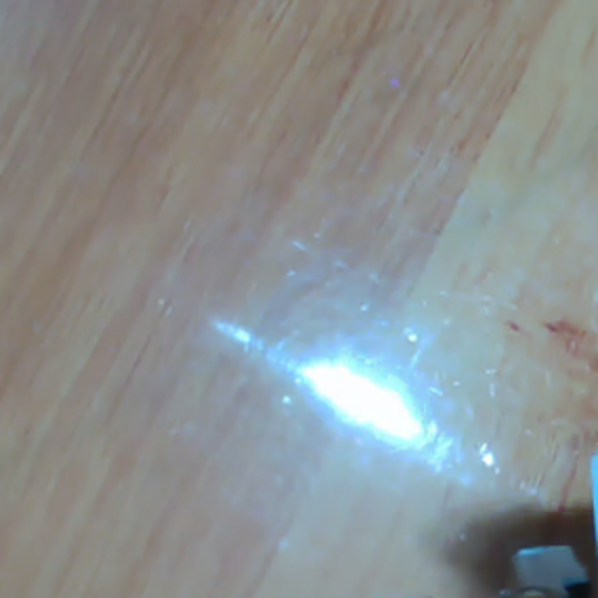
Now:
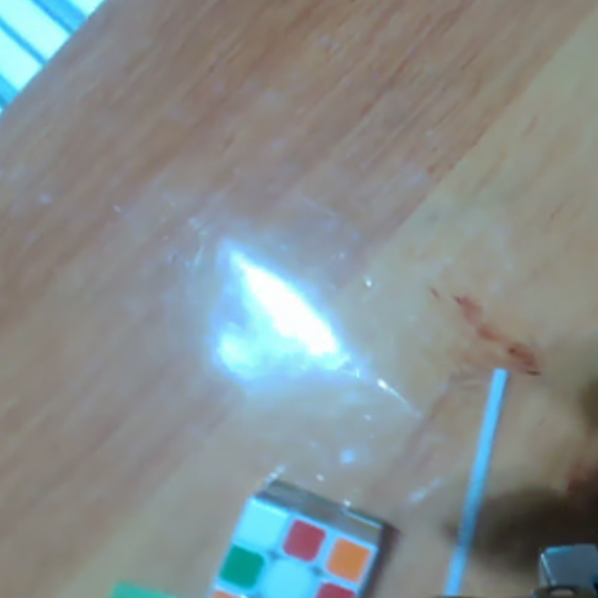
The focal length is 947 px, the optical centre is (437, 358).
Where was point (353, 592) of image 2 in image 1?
out of view
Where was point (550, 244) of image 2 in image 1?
out of view
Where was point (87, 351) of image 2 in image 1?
[45, 536]
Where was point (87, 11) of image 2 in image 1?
out of view
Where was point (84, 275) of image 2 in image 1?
[17, 431]
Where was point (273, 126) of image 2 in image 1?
[221, 150]
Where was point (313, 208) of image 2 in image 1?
[307, 250]
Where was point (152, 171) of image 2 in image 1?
[71, 259]
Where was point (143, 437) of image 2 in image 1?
out of view
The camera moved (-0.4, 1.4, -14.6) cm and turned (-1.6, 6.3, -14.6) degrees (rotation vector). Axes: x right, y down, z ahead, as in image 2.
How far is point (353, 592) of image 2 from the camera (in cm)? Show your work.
Match in image 1: out of view, so can't triangulate
Depth ≈ 37.6 cm
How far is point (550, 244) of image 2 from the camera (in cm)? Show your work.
Match in image 1: out of view, so can't triangulate
Depth ≈ 43.0 cm
